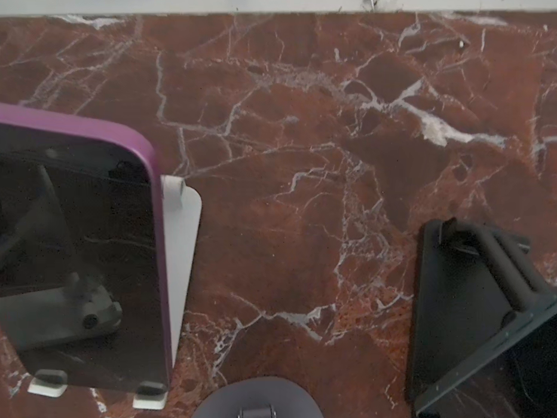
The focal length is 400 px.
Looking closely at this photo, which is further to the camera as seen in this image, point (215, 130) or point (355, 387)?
point (215, 130)

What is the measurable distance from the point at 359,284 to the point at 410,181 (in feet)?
0.263

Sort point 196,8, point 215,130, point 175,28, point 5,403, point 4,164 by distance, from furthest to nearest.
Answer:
point 196,8 → point 175,28 → point 215,130 → point 5,403 → point 4,164

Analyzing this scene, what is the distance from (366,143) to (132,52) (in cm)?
17.7

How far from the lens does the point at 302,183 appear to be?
0.902 feet

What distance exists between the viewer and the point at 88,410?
0.216m

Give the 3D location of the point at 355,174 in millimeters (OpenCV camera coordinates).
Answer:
(53, -21, 281)

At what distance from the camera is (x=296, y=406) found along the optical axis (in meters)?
0.226

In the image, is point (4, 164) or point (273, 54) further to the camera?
point (273, 54)

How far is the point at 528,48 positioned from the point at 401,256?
20.7cm

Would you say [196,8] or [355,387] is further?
[196,8]

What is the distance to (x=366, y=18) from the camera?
329 mm

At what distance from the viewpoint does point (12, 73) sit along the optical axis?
0.920 feet

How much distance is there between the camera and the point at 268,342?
23.8 centimetres

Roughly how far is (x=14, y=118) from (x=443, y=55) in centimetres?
30.7

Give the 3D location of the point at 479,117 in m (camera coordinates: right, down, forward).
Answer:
(0.151, -0.063, 0.308)

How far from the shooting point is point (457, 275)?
10.05 inches

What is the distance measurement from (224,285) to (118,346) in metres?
0.082

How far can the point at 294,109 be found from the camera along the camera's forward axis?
294mm

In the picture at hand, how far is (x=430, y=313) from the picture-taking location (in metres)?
0.246

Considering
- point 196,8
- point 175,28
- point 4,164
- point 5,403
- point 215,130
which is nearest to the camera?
point 4,164

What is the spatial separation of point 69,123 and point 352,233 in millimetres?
192

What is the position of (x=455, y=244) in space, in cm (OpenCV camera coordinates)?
(11.4, 2.2, 25.9)
